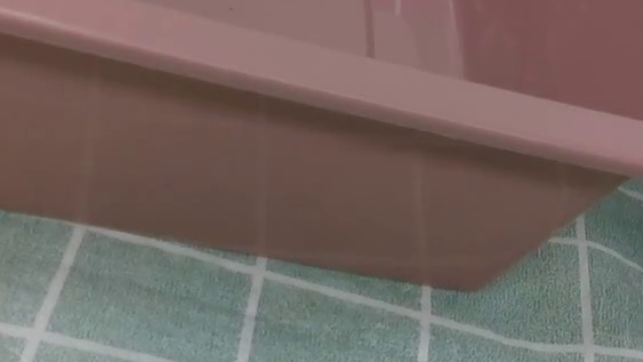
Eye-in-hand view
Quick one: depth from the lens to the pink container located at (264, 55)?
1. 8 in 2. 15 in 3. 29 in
1. 8 in
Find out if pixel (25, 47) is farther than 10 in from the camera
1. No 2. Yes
1. No
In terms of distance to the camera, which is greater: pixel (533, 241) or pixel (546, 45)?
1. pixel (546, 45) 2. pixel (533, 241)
1. pixel (546, 45)
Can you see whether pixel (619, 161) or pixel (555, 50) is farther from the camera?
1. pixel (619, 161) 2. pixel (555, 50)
2. pixel (555, 50)
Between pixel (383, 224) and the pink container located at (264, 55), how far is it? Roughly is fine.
3 in
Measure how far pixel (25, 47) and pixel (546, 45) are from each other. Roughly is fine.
7 in
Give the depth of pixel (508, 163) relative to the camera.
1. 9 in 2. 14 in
1. 9 in
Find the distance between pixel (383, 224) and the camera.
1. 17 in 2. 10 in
2. 10 in
